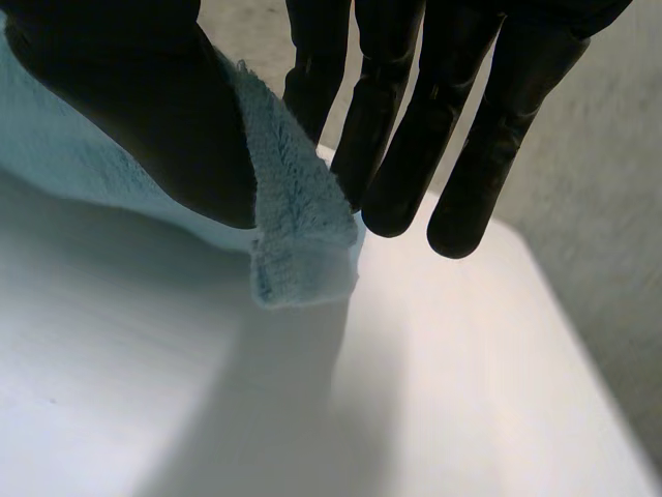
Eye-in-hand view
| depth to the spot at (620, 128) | 24.3 inches |
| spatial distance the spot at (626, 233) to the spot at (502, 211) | 8.2 inches |
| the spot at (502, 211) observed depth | 27.6 inches |
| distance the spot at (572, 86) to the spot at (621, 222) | 9.6 inches |
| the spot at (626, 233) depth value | 26.8 inches |
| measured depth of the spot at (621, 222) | 26.5 inches |
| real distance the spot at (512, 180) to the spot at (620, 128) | 6.6 inches |
